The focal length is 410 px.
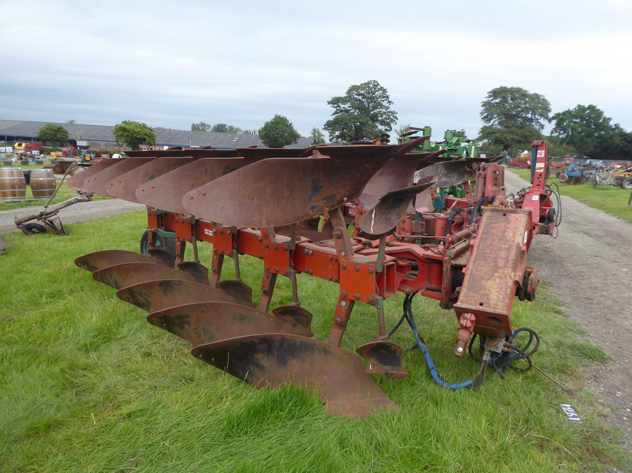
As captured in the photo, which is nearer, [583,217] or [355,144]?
[355,144]

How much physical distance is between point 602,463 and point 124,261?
451cm

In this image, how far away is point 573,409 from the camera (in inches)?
105

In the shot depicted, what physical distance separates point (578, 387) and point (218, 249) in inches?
118

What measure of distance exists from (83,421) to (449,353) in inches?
102

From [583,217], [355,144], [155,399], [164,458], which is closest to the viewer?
[164,458]

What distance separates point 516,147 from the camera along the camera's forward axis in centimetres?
5090

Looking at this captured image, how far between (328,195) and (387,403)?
1298 millimetres

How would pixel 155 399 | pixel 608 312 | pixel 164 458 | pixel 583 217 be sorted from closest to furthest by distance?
pixel 164 458 → pixel 155 399 → pixel 608 312 → pixel 583 217

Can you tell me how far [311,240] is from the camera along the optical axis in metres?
3.65

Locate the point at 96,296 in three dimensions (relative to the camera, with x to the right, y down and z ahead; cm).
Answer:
(-236, 64, 440)

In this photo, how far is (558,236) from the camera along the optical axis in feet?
29.9

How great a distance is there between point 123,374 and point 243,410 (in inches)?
43.7

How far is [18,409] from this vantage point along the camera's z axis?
244cm

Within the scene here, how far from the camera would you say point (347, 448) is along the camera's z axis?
2152 mm

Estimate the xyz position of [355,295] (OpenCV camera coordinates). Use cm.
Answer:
(24, 36, 250)

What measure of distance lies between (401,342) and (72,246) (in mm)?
5713

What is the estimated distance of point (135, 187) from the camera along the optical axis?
11.0 ft

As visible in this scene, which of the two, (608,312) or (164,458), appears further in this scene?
(608,312)

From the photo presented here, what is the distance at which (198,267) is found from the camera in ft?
14.4

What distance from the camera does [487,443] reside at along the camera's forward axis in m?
2.21

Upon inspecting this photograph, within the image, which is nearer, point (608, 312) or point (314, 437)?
point (314, 437)

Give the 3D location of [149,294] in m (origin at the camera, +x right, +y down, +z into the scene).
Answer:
(-1.43, 0.50, 3.54)
